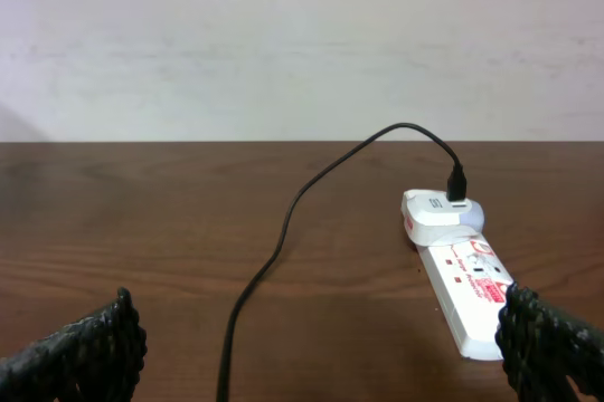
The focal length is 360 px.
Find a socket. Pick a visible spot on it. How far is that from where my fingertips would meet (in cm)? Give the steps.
Where the fingertips would meet: pixel (313, 332), depth ≈ 9.5 cm
Socket: pixel (469, 284), depth ≈ 30.0 cm
Ahead = object depth - fingertip depth = 30.0 - 9.5 = 20.5 cm
Right of the fingertips ≈ 12.9 cm
Down from the fingertips ≈ 3.6 cm
Straight-line distance = √(ahead² + right² + down²) = √(20.5² + 12.9² + 3.6²) = 24.5 cm
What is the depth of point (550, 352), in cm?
7.4
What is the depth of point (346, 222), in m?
0.420
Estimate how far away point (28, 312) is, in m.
0.308
